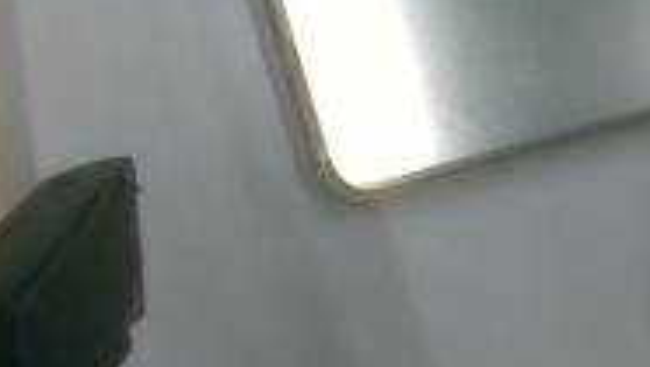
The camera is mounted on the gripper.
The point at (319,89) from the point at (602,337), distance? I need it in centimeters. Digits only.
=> 8.1
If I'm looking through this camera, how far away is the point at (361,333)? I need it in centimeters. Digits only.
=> 15.2
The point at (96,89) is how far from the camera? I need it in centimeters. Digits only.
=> 14.5
